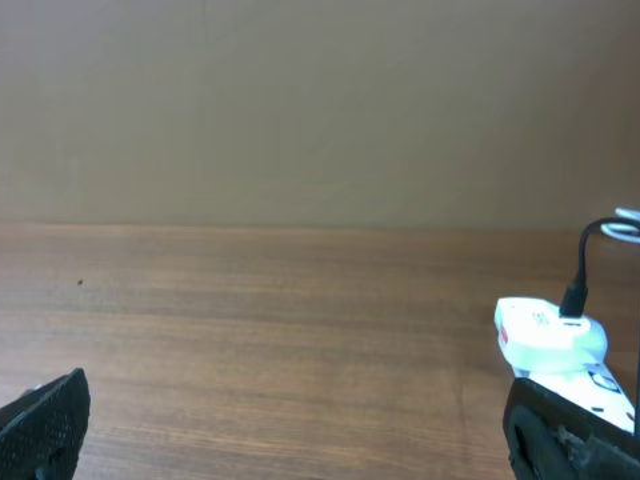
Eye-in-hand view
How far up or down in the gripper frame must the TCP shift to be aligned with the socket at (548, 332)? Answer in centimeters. 12.4 cm down.
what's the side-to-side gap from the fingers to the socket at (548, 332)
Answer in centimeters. 18.5 cm right.
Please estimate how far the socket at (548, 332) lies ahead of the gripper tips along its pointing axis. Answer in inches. 7.5 in.
